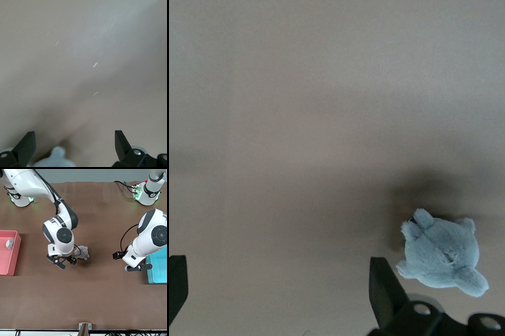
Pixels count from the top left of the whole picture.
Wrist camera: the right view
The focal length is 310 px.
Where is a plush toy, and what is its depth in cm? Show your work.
Pixel: (443, 254)
Edges: (438, 288), (452, 221)
Apparent size = sqrt((452 - 438)**2 + (288 - 221)**2) = 68 px
Physical size ~ 8.7 cm
Distance from the camera = focal length * physical size / apparent size = 310 * 8.7 / 68 = 39.7 cm
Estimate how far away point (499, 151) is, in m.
0.421
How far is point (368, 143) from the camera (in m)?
0.397
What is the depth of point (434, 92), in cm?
38.8
